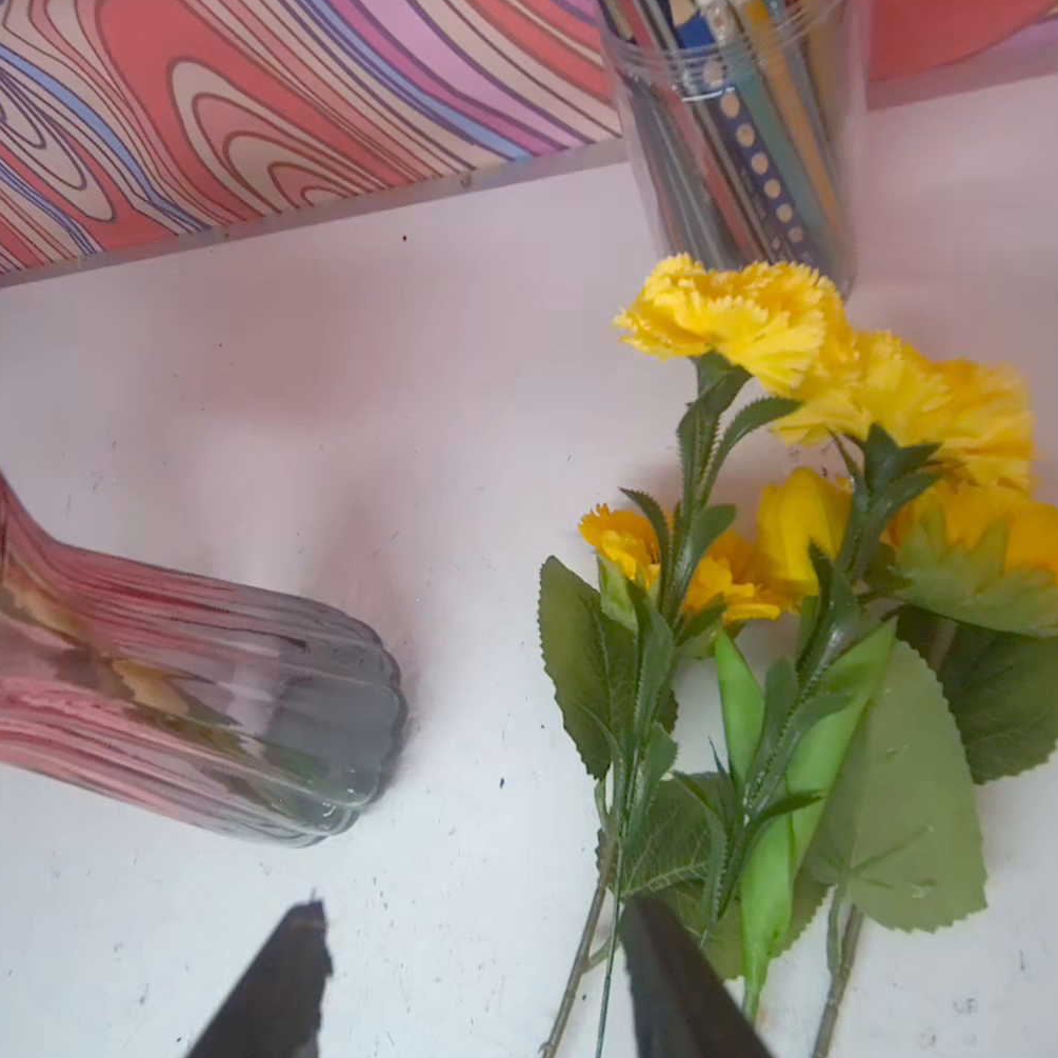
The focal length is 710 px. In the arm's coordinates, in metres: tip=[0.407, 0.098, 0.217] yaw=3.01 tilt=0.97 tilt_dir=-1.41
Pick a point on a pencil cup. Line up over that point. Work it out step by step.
Pencil cup: pixel (743, 124)
Spot straight below the gripper: (694, 916)
Error right in the image ≈ 0.059 m
Error up in the image ≈ 0.224 m
Image right, in the arm's axes = (cos(yaw), sin(yaw)) = (cos(3.01), sin(3.01)) = (-0.991, 0.131)
Image up, in the arm's axes = (-sin(yaw), cos(yaw)) = (-0.131, -0.991)
Move = error right × image right + error up × image up = 0.059 × (-0.991, 0.131) + 0.224 × (-0.131, -0.991) = (-0.088, -0.214) m
Target = tip + move = (0.407, 0.098) + (-0.088, -0.214) = (0.319, -0.116) m
Distance to move = √((-0.088)² + (-0.214)²) = 0.231 m
Lined up before moving (within 0.02 m)? 0.231 ≥ 0.02, so no
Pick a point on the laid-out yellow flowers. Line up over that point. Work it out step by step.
Laid-out yellow flowers: pixel (805, 519)
Spot straight below the gripper: (694, 916)
Error right in the image ≈ 0.059 m
Error up in the image ≈ 0.117 m
Image right, in the arm's axes = (cos(yaw), sin(yaw)) = (cos(3.01), sin(3.01)) = (-0.991, 0.131)
Image up, in the arm's axes = (-sin(yaw), cos(yaw)) = (-0.131, -0.991)
Move = error right × image right + error up × image up = 0.059 × (-0.991, 0.131) + 0.117 × (-0.131, -0.991) = (-0.074, -0.108) m
Target = tip + move = (0.407, 0.098) + (-0.074, -0.108) = (0.333, -0.010) m
Distance to move = √((-0.074)² + (-0.108)²) = 0.131 m
Lined up before moving (within 0.02 m)? 0.131 ≥ 0.02, so no
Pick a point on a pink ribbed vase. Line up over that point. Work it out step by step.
Pink ribbed vase: pixel (54, 693)
Spot straight below the gripper: (694, 916)
Error right in the image ≈ -0.150 m
Error up in the image ≈ 0.053 m
Image right, in the arm's axes = (cos(yaw), sin(yaw)) = (cos(3.01), sin(3.01)) = (-0.991, 0.131)
Image up, in the arm's axes = (-sin(yaw), cos(yaw)) = (-0.131, -0.991)
Move = error right × image right + error up × image up = -0.150 × (-0.991, 0.131) + 0.053 × (-0.131, -0.991) = (0.142, -0.072) m
Target = tip + move = (0.407, 0.098) + (0.142, -0.072) = (0.549, 0.026) m
Distance to move = √(0.142² + (-0.072)²) = 0.159 m
Lined up before moving (within 0.02 m)? 0.159 ≥ 0.02, so no
